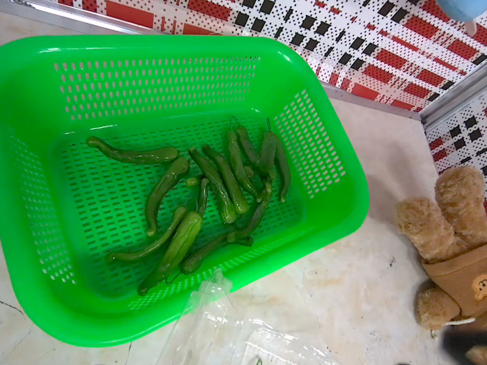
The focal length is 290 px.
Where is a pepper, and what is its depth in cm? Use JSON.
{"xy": [163, 154], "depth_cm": 36.1}
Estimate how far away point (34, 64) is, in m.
0.265
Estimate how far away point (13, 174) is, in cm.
22.9
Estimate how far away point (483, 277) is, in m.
0.445
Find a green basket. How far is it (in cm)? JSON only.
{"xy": [148, 92], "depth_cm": 35.3}
